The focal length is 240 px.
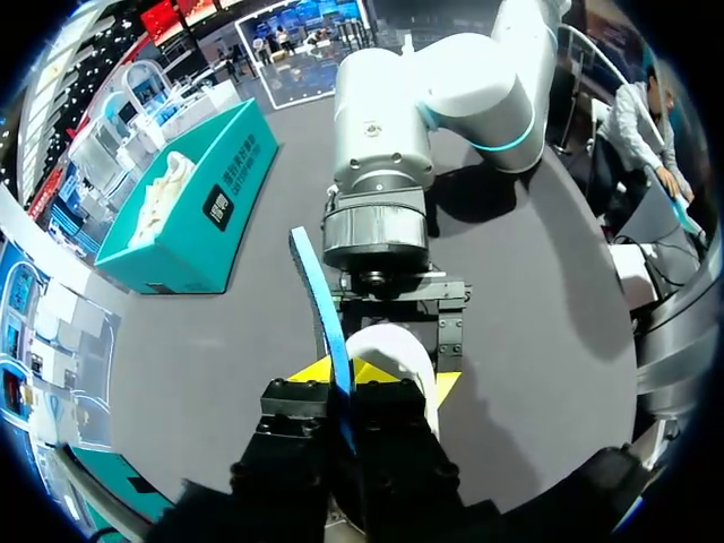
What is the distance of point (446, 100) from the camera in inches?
6.09

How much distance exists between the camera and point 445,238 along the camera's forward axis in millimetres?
287

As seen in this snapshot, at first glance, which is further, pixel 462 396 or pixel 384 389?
pixel 462 396

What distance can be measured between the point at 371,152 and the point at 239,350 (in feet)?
0.891

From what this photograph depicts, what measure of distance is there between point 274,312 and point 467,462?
284 millimetres

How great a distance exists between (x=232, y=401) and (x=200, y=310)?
0.152 m

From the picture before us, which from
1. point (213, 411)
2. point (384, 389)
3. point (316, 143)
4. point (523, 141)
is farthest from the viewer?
point (316, 143)

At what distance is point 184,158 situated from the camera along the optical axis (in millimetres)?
398

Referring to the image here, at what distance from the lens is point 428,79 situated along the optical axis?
157mm

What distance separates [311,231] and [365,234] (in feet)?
0.743

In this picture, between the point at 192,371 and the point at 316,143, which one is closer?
the point at 192,371

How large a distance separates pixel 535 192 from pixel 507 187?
5.4cm

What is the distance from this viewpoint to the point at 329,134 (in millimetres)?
470

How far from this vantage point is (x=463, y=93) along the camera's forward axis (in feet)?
0.458

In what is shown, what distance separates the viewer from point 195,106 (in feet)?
9.898

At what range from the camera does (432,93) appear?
0.161 meters

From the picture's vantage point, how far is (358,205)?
12.8 centimetres

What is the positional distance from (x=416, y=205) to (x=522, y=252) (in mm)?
193

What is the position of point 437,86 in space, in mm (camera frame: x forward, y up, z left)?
(153, 160, -72)

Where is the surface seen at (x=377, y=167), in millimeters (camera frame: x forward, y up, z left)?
(179, 83, -19)

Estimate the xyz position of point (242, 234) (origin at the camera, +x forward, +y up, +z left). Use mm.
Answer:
(364, 60, 184)

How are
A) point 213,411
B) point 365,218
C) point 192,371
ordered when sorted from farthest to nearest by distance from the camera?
1. point 192,371
2. point 213,411
3. point 365,218

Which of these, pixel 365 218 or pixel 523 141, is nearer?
pixel 365 218
